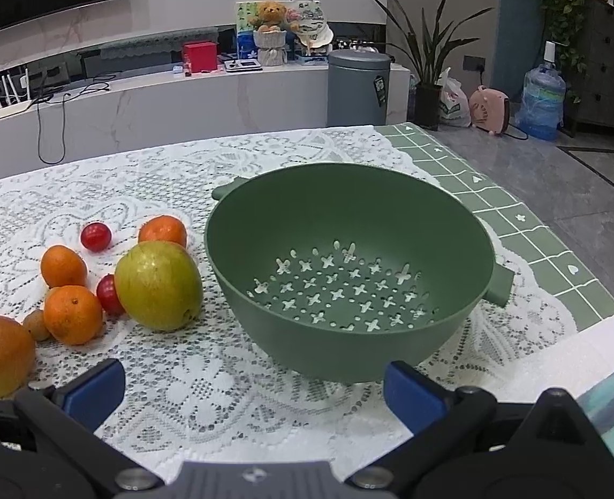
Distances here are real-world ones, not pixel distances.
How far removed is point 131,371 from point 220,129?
1505mm

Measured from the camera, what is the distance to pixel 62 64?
4.732ft

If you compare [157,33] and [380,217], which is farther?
[157,33]

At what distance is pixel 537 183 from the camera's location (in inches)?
60.79

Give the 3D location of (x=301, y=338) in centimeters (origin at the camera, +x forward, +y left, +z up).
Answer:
(20.6, 0.2, -4.6)

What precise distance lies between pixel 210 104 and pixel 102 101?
44.9cm

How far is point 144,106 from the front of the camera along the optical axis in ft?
4.790

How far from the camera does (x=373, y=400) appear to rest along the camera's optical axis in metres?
0.254

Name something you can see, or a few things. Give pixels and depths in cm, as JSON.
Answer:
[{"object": "empty green colander", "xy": [347, 271], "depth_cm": 35.8}]

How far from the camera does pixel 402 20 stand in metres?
1.771

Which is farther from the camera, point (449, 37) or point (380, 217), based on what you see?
point (449, 37)

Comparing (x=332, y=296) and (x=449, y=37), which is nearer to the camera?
(x=332, y=296)

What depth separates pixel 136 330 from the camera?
29.3 cm

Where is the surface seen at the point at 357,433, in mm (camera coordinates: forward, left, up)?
(233, -34, -114)

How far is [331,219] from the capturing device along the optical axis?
0.365 m

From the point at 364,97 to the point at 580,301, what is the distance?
130.5 centimetres

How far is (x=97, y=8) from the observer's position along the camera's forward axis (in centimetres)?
135.0

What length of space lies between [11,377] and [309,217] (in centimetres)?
27.7
